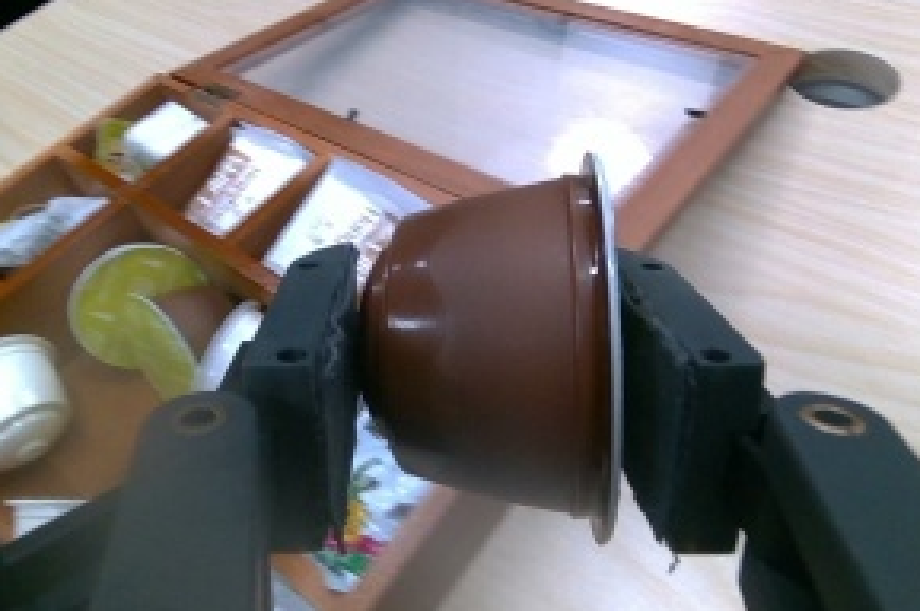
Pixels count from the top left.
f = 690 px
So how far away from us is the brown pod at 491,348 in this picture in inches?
3.3

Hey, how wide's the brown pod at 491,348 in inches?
1.2

